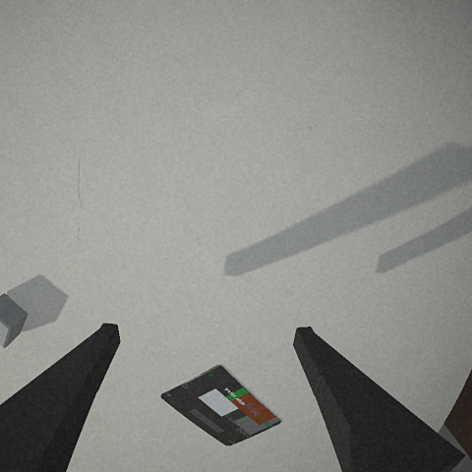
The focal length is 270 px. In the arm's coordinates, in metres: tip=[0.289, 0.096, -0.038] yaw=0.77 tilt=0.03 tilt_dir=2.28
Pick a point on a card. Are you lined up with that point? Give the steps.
Card: pixel (220, 406)
Spot straight below the gripper: (207, 306)
Offset right in the image ≈ 0.011 m
Offset up in the image ≈ -0.086 m
Image right, in the arm's axes = (cos(yaw), sin(yaw)) = (cos(0.77), sin(0.77)) = (0.718, 0.696)
Image up, in the arm's axes = (-sin(yaw), cos(yaw)) = (-0.696, 0.718)
Move = offset right × image right + offset up × image up = 0.011 × (0.718, 0.696) + (-0.086) × (-0.696, 0.718) = (0.068, -0.054) m
New position = tip + move = (0.289, 0.096) + (0.068, -0.054) = (0.357, 0.042) m
Length of the move = √(0.068² + (-0.054)²) = 0.087 m
Lined up (within 0.02 m)? 0.087 ≥ 0.02, so no
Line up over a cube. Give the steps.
Cube: pixel (3, 320)
Spot straight below the gripper: (207, 306)
Offset right in the image ≈ -0.131 m
Offset up in the image ≈ -0.012 m
Image right, in the arm's axes = (cos(yaw), sin(yaw)) = (cos(0.77), sin(0.77)) = (0.718, 0.696)
Image up, in the arm's axes = (-sin(yaw), cos(yaw)) = (-0.696, 0.718)
Move = offset right × image right + offset up × image up = -0.131 × (0.718, 0.696) + (-0.012) × (-0.696, 0.718) = (-0.086, -0.100) m
New position = tip + move = (0.289, 0.096) + (-0.086, -0.100) = (0.203, -0.004) m
Length of the move = √((-0.086)² + (-0.100)²) = 0.132 m
Lined up before moving (within 0.02 m)? 0.132 ≥ 0.02, so no
